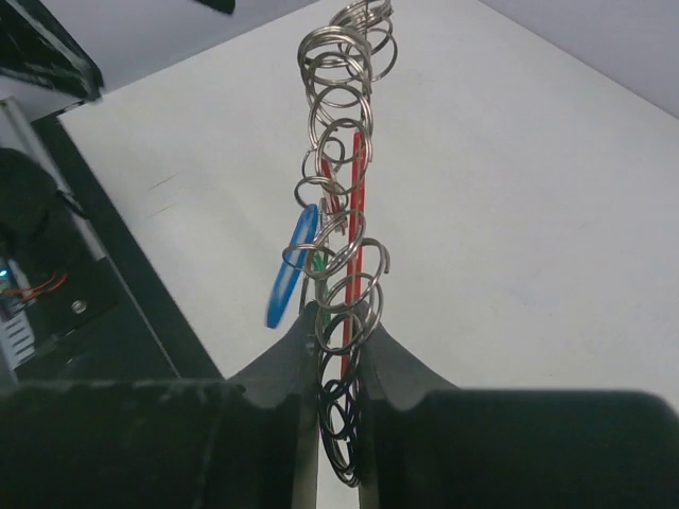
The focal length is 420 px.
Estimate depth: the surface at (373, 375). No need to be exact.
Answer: It's 0.08 m away.
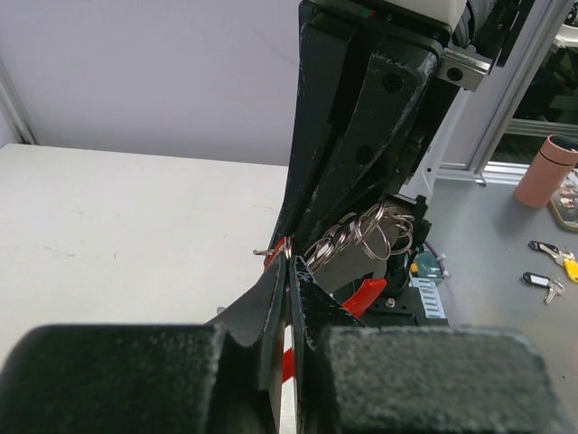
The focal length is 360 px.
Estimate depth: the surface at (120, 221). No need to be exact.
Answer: It's 0.62 m away.
